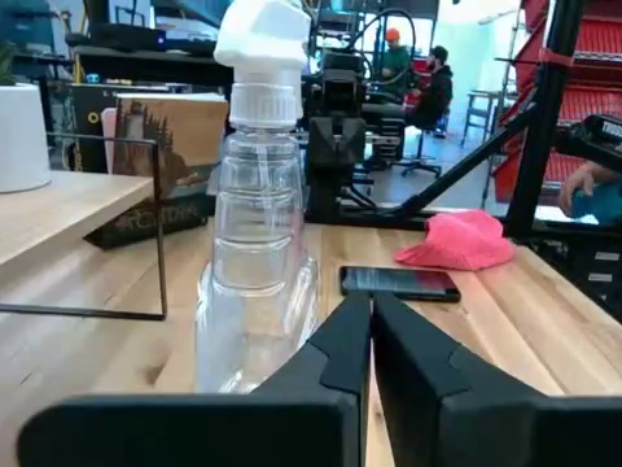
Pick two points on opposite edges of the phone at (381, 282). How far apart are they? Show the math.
Real size ≈ 15.3 cm
Edge pixels: (340, 280), (457, 287)
Size in pixels = √((457 − 340)² + (287 − 280)²) = 117 px
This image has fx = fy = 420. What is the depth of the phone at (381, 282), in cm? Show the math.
Depth = focal length × real size ÷ size in pixels = 420 × 15.3 ÷ 117 = 54.9 cm
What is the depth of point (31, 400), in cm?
32.6
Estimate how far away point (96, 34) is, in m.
1.056
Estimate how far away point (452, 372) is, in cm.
6.4
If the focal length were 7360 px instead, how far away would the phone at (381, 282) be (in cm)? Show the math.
Depth = focal length × real size ÷ size in pixels = 7360 × 15.3 ÷ 117 = 962.5 cm
